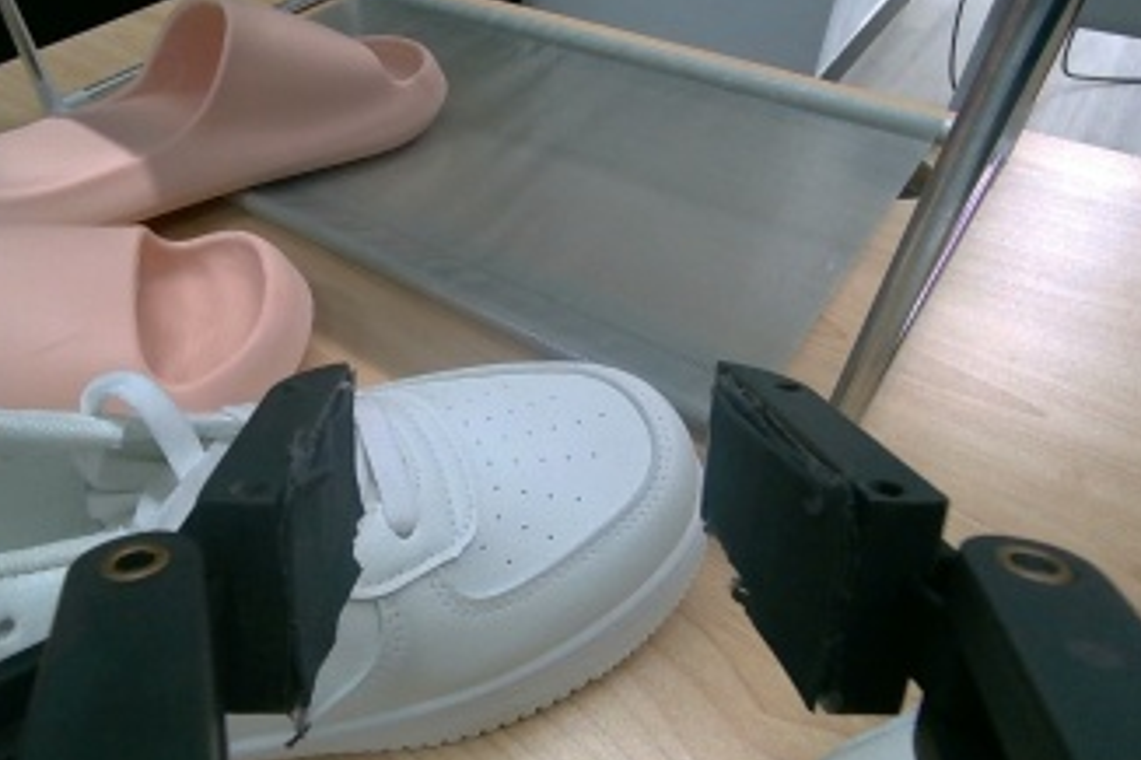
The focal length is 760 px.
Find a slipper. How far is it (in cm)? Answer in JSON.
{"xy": [264, 99], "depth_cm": 37.3}
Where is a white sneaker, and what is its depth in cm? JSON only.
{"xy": [526, 534], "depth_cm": 18.5}
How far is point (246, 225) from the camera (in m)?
0.383
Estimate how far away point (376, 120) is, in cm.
40.2
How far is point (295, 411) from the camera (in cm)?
9.1
